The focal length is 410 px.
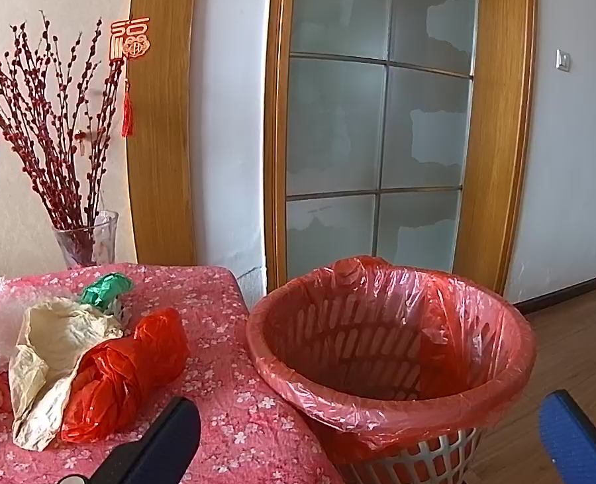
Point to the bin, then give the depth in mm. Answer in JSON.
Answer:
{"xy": [391, 359], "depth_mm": 529}

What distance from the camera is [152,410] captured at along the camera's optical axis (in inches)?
11.45

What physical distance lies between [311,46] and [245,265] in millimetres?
790

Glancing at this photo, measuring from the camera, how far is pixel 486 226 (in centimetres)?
159.8

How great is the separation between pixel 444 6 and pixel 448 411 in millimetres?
1669

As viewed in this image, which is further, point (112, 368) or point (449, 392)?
point (449, 392)

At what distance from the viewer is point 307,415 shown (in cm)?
28.8

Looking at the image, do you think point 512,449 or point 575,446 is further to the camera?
point 512,449

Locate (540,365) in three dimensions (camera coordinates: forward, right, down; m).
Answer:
(1.360, 0.949, 0.485)

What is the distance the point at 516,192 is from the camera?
4.764ft

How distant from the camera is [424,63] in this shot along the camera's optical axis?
4.868 feet

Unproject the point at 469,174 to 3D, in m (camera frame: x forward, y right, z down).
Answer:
(1.658, 0.735, -0.308)

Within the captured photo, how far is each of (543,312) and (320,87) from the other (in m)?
1.511

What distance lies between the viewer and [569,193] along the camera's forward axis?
1608 mm

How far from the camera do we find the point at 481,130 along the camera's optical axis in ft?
5.106

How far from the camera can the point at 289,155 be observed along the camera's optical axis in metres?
1.434

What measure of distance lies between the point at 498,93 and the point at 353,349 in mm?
1377
